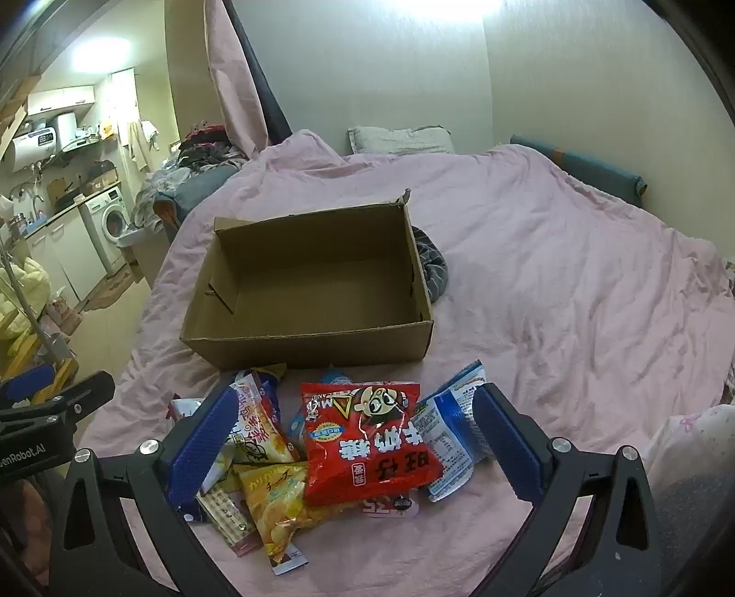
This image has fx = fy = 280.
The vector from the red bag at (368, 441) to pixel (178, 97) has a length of 2.057 m.
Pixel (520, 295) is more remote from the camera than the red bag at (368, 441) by 0.197 m.
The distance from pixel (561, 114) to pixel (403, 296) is 1.398 m.
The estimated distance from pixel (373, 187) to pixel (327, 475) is 0.924 m.
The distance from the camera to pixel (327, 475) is 0.168 m.
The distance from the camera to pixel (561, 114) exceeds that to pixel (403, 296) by 0.470 m.
